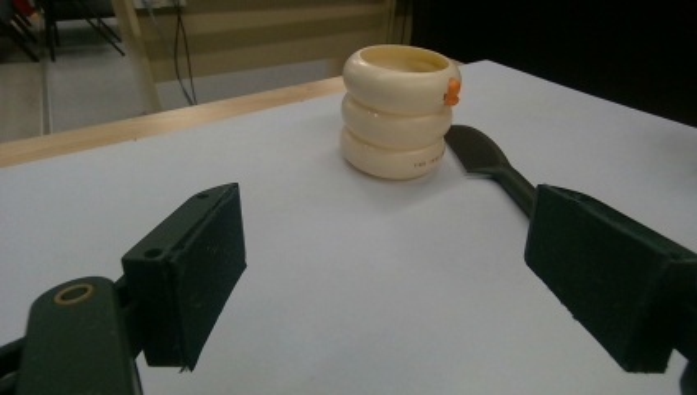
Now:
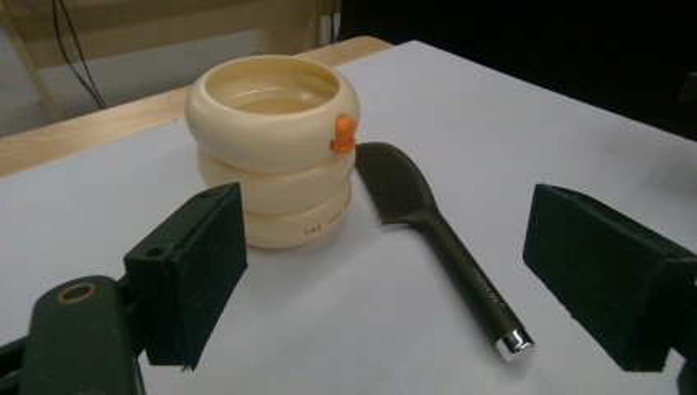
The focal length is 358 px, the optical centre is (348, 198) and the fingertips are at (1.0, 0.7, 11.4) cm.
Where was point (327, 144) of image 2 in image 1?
[442, 95]
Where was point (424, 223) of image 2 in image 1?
[501, 173]
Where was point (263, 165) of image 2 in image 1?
[395, 107]
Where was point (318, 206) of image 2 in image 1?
[425, 148]
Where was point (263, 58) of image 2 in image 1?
[390, 47]
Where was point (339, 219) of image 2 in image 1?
[436, 164]
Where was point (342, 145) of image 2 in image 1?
[451, 99]
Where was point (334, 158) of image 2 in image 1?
[442, 111]
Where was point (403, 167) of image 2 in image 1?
[482, 140]
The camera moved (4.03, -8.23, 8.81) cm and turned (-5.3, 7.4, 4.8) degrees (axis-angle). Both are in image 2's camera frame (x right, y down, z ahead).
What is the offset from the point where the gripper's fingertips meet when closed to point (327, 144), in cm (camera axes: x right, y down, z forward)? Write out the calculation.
Same point in image 1: (442, 95)
Lens distortion: small
Without the rotation = (442, 95) rotated by (5.3, -7.4, -4.8) degrees = (386, 55)
Disparity in y = 55 − 144 = -89 px
Pixels from centre = 55 − 198 = -143 px
Depth = (focal length × move down − pixels from centre × move ahead) / disparity = (358 × (-8.23) − (-143) × 8.81) / (-89) = (-2946.34 − (-1259.83)) / (-89) = -1686.51 / (-89) = 18.9 cm
Right of the camera = (x − centre x) × depth / focal length = (327 − 348) × 18.9 / 358 = -1.1 cm
Down from the camera = (y − centre y) × depth / focal length = (144 − 198) × 18.9 / 358 = -2.9 cm
Offset = (right, down, depth) − fingertips = (-1.1, -2.9, 18.9) − (1.0, 0.7, 11.4) = (-2.1, -3.6, 7.5) cm
Would closing now pinch that exact spot? no
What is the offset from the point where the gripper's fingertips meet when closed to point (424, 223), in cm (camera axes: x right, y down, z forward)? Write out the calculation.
Same point in image 1: (501, 173)
Lens distortion: small
Without the rotation = (501, 173) rotated by (5.3, -7.4, -4.8) degrees = (447, 131)
Disparity in y = 131 − 223 = -92 px
Pixels from centre = 131 − 198 = -67 px
Depth = (focal length × move down − pixels from centre × move ahead) / disparity = (358 × (-8.23) − (-67) × 8.81) / (-92) = (-2946.34 − (-590.27)) / (-92) = -2356.07 / (-92) = 25.6 cm
Right of the camera = (x − centre x) × depth / focal length = (424 − 348) × 25.6 / 358 = 5.4 cm
Down from the camera = (y − centre y) × depth / focal length = (223 − 198) × 25.6 / 358 = 1.8 cm
Offset = (right, down, depth) − fingertips = (5.4, 1.8, 25.6) − (1.0, 0.7, 11.4) = (4.4, 1.1, 14.2) cm
Would closing now pinch that exact spot? no
